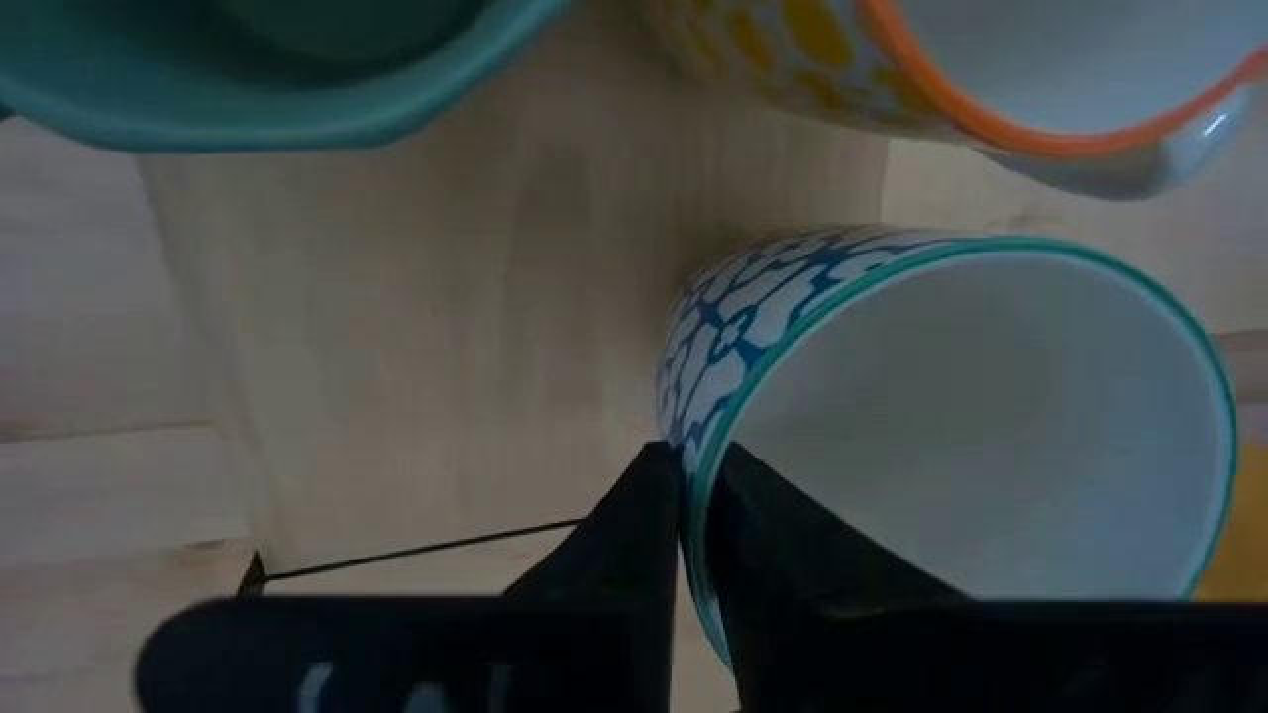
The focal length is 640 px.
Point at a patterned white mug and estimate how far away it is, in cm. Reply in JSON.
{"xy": [971, 379], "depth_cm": 13.7}
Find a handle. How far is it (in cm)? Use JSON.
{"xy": [1134, 175], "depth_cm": 10.9}
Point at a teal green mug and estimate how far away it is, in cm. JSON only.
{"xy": [143, 76], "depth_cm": 6.9}
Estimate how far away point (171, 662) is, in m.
0.035
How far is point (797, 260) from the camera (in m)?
0.111
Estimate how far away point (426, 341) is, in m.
0.173
